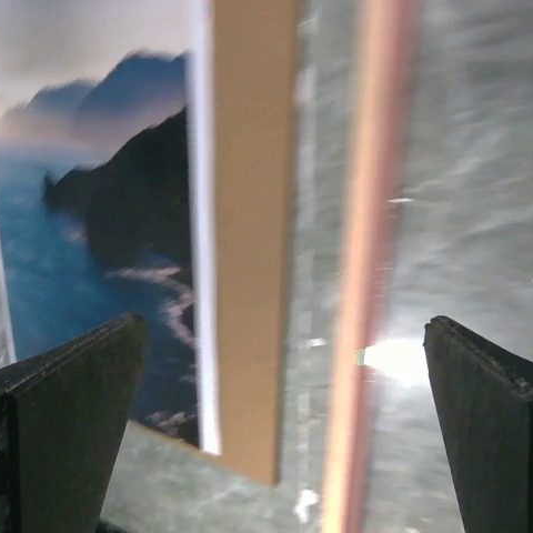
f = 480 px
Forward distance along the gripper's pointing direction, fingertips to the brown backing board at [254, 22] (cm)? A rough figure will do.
22 cm
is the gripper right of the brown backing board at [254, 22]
Yep
